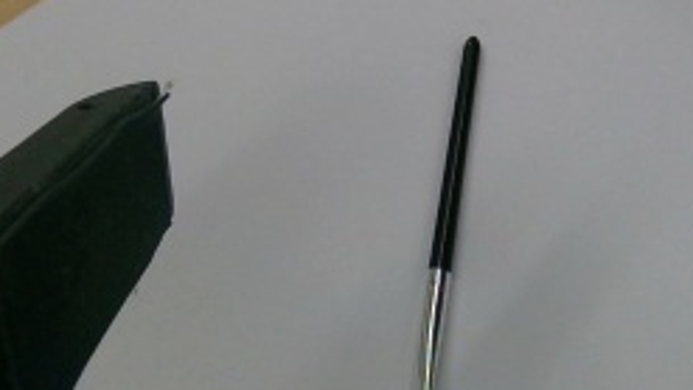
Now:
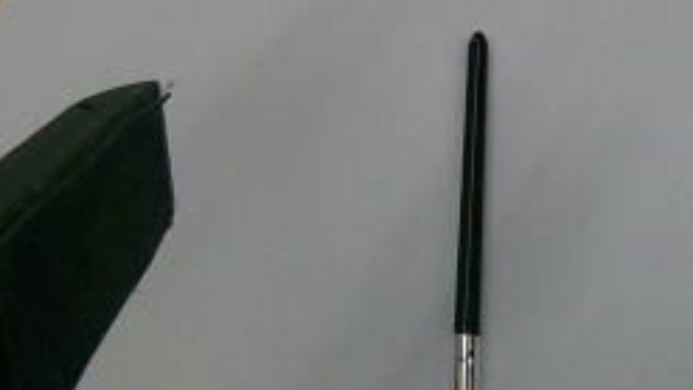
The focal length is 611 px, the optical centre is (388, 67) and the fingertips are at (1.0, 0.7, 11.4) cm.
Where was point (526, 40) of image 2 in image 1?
[518, 47]
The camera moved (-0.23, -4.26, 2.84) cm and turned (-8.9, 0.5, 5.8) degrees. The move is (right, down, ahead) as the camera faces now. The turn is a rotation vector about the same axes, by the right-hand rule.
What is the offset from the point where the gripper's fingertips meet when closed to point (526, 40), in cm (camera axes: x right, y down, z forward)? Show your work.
Match in image 1: (518, 47)
Lens distortion: small
Without the rotation = (518, 47) rotated by (8.9, -0.5, -5.8) degrees = (507, -62)
Parallax in y = -62 − 40 = -102 px
Pixels from centre = -62 − 67 = -129 px
Depth = (focal length × move down − pixels from centre × move ahead) ÷ parallax = (611 × (-4.26) − (-129) × 2.84) ÷ (-102) = (-2602.86 − (-366.36)) ÷ (-102) = -2236.5 ÷ (-102) = 21.9 cm
Right of the camera = (x − centre x) × depth ÷ focal length = (526 − 388) × 21.9 ÷ 611 = 4.9 cm
Down from the camera = (y − centre y) × depth ÷ focal length = (40 − 67) × 21.9 ÷ 611 = -1.0 cm
From the fingertips = (right, down, depth) − fingertips = (4.9, -1.0, 21.9) − (1.0, 0.7, 11.4) = (3.9, -1.7, 10.5) cm
Would the fingertips close on that exact spot? no
